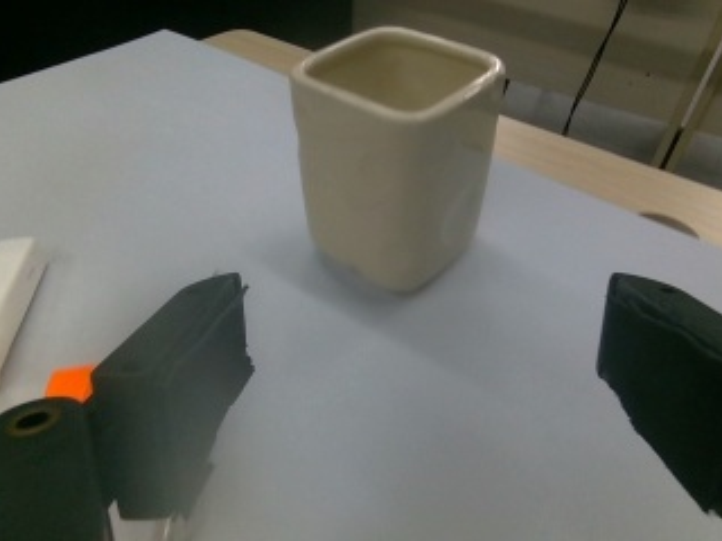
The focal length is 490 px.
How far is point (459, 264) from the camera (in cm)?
28.5
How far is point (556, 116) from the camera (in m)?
1.836
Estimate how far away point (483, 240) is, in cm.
30.2
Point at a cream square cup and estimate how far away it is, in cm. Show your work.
Location: (395, 91)
Edges: (363, 276), (406, 29)
Span in the image = √((406 - 363)² + (276 - 29)²) = 251 px
Real span ≈ 12.8 cm
Depth = focal length · real span / span in the image = 490 · 12.8 / 251 = 25.0 cm
